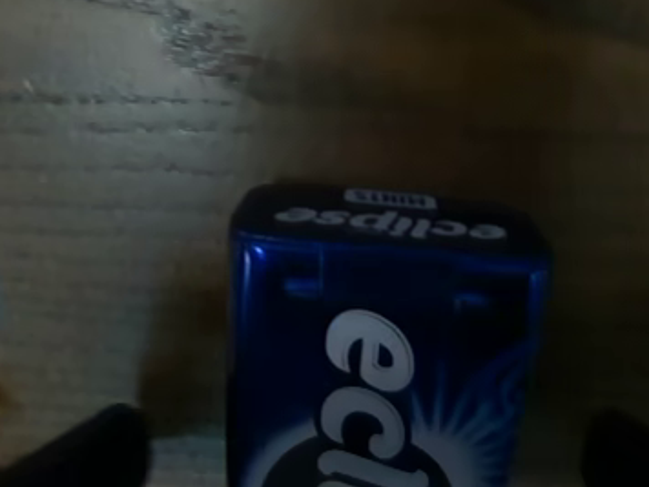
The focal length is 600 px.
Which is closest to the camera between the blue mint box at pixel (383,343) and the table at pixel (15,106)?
The blue mint box.
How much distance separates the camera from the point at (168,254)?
Around 0.097 m.
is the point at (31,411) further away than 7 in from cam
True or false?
False.
